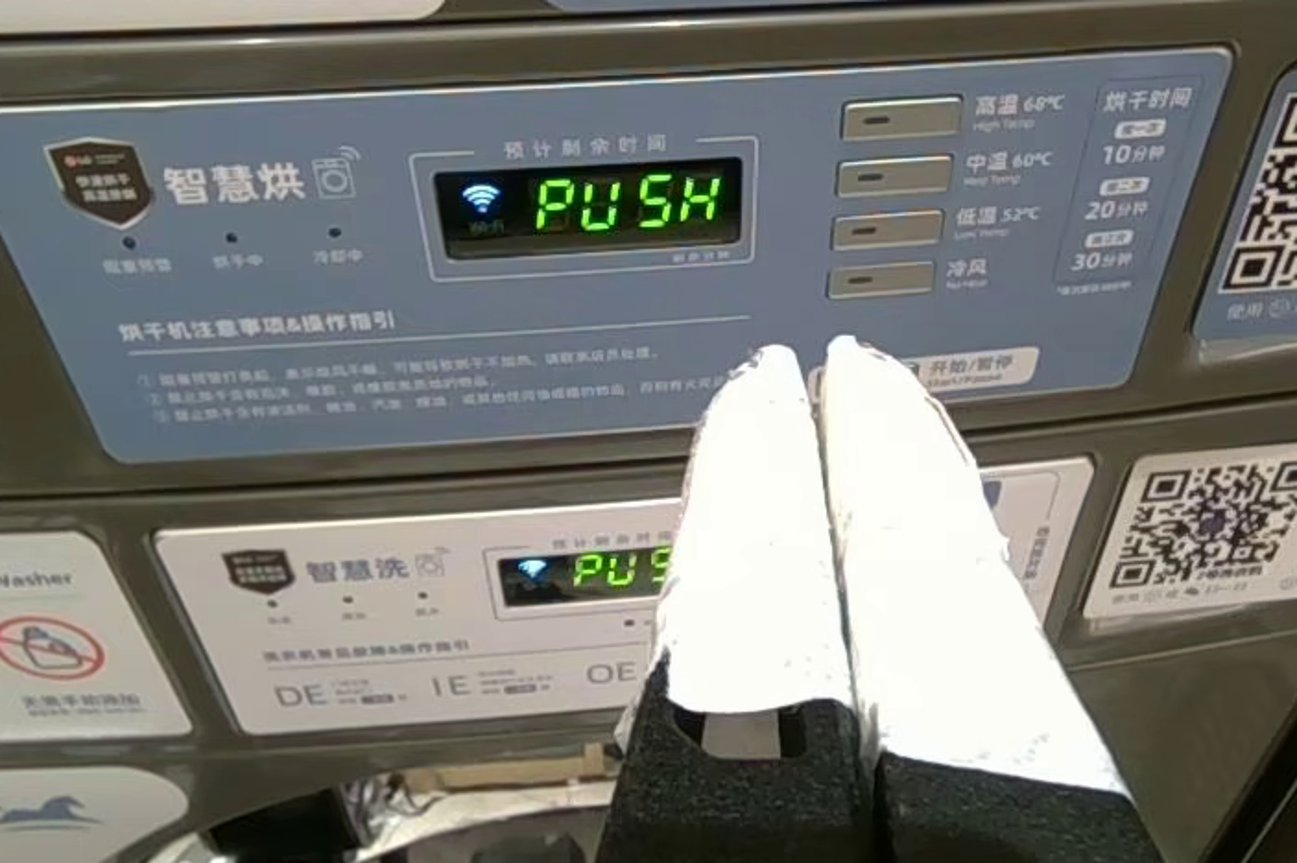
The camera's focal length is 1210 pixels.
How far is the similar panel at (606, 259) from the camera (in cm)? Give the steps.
Physical size: about 27.9 cm
Opposite edges: (28, 287), (1178, 232)
Size in the image = sqrt((1178 - 28)^2 + (287 - 232)^2) = 1151 px
Depth = focal length * physical size / size in the image = 1210 * 27.9 / 1151 = 29.3 cm
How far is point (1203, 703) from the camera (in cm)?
49.6
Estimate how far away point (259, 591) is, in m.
0.36
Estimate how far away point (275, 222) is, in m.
0.27
